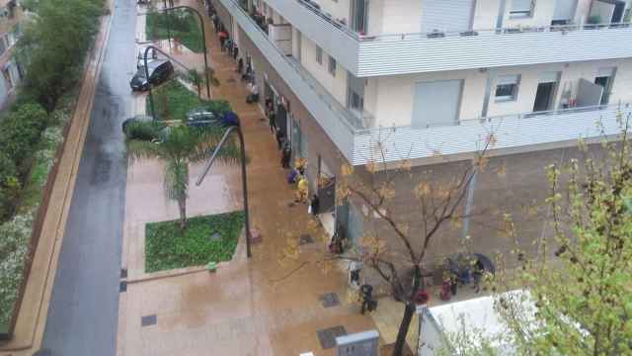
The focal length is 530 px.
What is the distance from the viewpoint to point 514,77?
1694 centimetres

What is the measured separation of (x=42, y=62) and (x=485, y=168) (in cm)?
2736

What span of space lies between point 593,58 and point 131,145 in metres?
16.2

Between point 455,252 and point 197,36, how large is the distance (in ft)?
128

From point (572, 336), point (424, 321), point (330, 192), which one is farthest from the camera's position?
point (330, 192)

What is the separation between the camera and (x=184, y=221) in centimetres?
2078

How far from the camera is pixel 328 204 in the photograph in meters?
21.8

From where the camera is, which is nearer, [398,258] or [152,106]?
[398,258]

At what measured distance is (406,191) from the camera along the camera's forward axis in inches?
658

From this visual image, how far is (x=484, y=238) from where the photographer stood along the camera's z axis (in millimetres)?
18656

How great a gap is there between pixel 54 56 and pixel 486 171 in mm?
26850

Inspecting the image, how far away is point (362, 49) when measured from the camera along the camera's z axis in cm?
1409

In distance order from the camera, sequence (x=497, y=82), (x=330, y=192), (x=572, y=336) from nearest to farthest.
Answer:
(x=572, y=336), (x=497, y=82), (x=330, y=192)

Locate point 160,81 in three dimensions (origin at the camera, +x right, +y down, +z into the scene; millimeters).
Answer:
(-11073, -6854, 37406)

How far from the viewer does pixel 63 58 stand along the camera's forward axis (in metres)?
32.9

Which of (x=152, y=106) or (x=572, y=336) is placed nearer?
(x=572, y=336)

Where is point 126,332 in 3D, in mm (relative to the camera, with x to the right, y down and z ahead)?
(-5894, 4816, 16375)

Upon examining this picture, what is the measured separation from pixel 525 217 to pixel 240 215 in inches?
442

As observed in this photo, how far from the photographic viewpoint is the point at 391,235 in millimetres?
17344

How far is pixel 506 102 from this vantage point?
56.3 ft

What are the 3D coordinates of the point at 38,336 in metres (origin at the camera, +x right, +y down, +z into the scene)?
(-8.57, 4.89, 16.20)

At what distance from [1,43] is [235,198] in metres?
22.9

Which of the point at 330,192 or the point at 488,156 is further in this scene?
the point at 330,192
